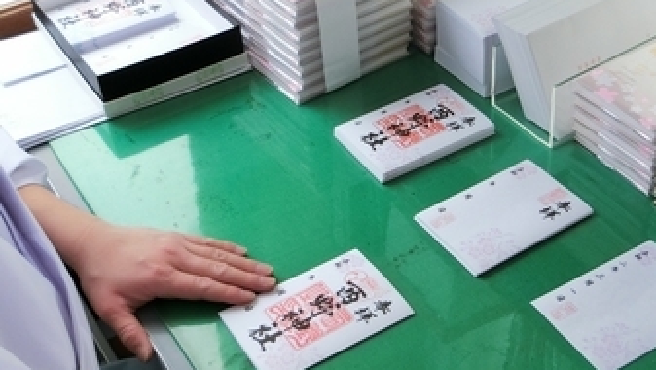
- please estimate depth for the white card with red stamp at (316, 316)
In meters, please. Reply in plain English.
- The estimated depth of the white card with red stamp at (316, 316) from the camera is 1.245 m.
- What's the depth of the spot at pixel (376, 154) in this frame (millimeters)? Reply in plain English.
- The camera is separated from the spot at pixel (376, 154) by 1397 mm.
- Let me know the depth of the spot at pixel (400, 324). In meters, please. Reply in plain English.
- The spot at pixel (400, 324) has a depth from the camera of 1.242 m.
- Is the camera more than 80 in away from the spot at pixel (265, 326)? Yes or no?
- No.
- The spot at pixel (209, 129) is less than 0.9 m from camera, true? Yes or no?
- No.
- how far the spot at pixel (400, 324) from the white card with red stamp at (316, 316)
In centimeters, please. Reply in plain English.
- The segment joining the spot at pixel (400, 324) and the white card with red stamp at (316, 316) has a length of 7.5 cm.
